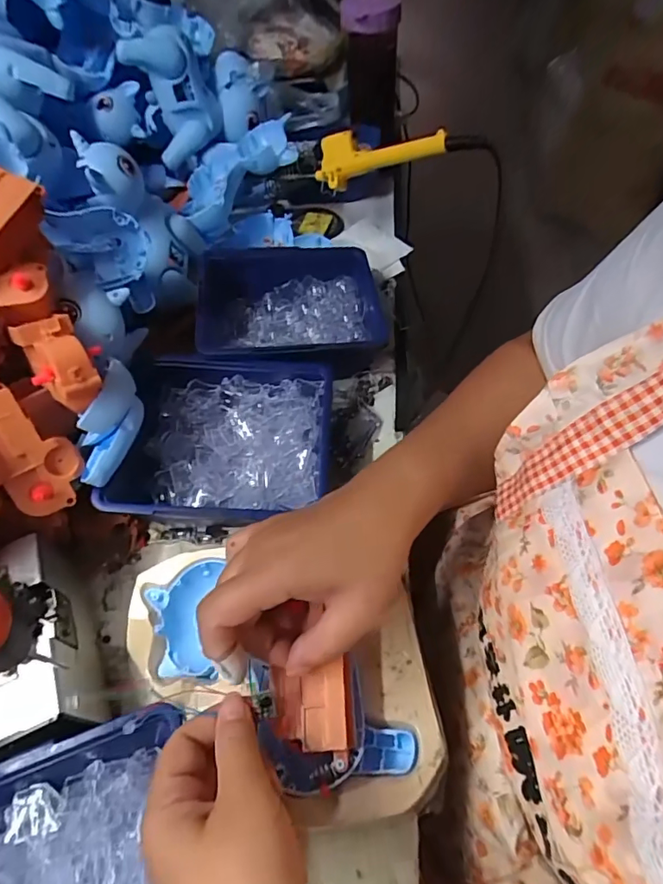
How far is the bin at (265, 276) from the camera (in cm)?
48.5
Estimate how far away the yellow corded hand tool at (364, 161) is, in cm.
48.5
